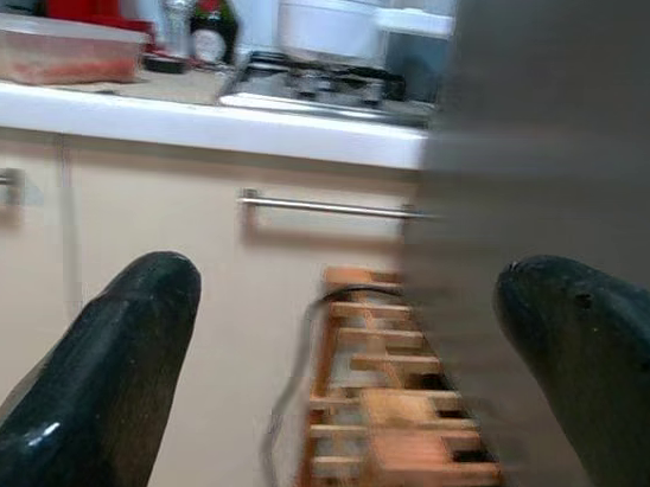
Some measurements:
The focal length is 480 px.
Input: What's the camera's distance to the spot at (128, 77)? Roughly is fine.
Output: Approximately 57 centimeters.
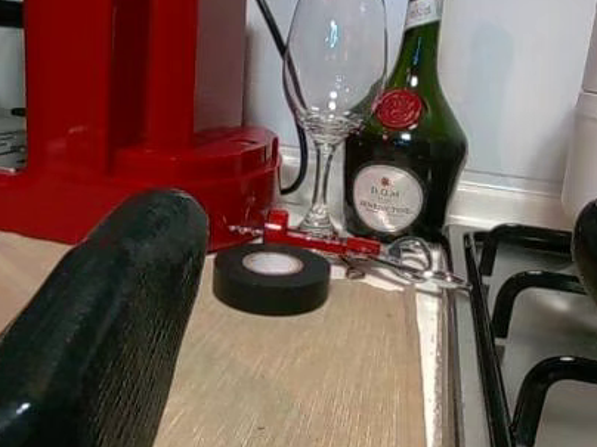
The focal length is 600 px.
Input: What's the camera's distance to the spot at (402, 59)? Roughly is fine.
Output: Approximately 46 centimeters.
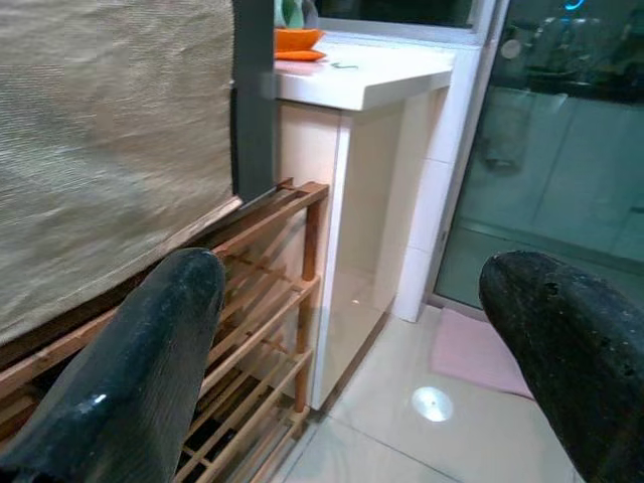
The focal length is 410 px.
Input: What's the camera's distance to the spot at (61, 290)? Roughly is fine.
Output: Approximately 31 centimeters.
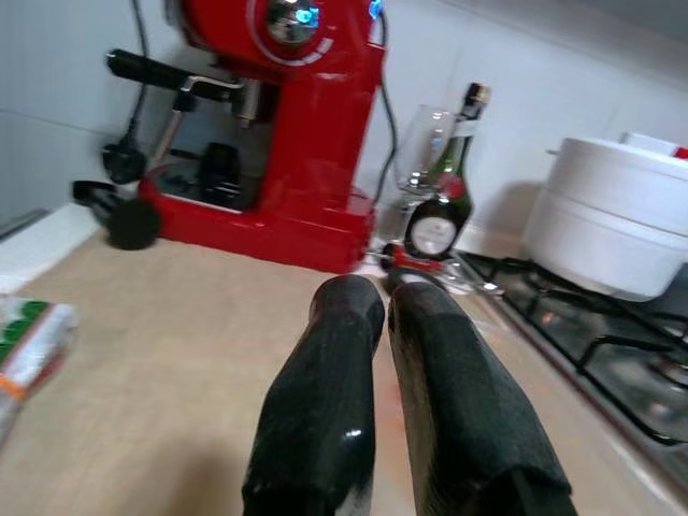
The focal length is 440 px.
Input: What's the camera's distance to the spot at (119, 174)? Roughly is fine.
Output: Approximately 47 centimeters.
